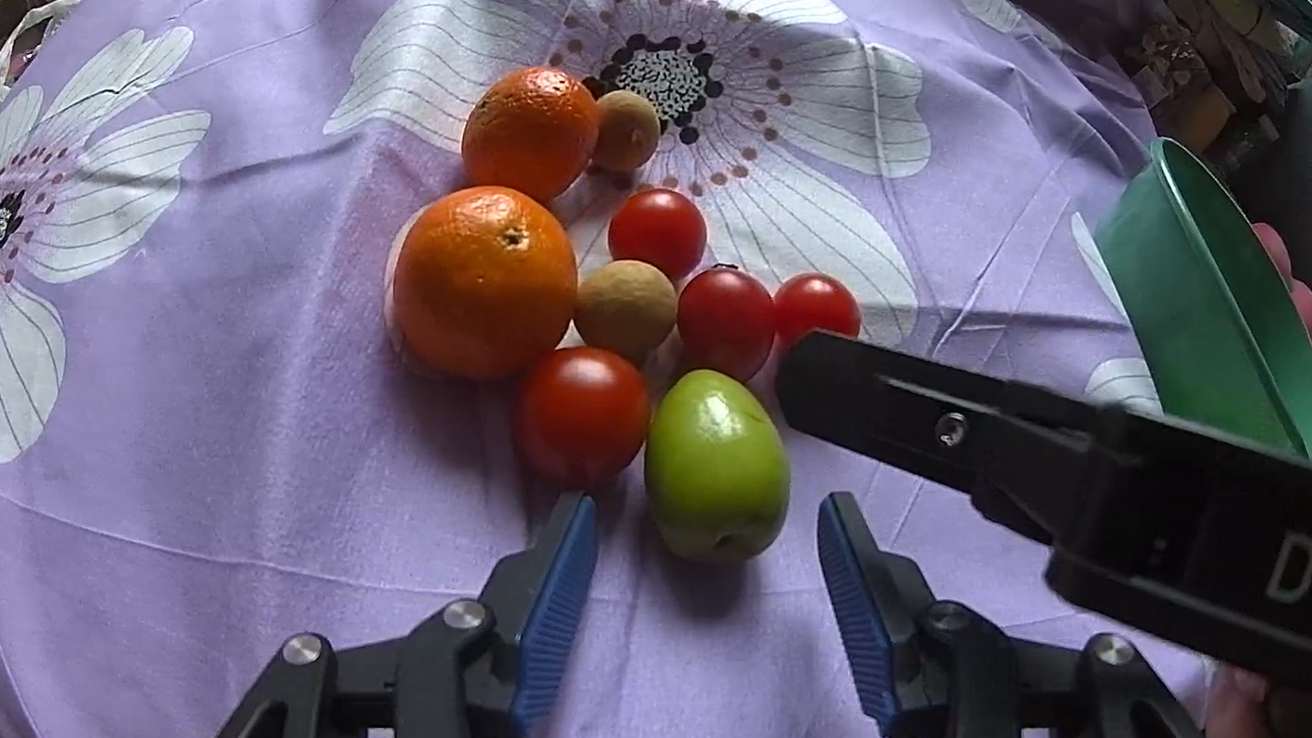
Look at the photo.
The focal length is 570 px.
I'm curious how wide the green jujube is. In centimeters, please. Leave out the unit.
3.2
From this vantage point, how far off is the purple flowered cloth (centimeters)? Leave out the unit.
9.4
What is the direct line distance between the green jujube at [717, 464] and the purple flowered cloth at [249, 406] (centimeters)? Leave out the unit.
10.5
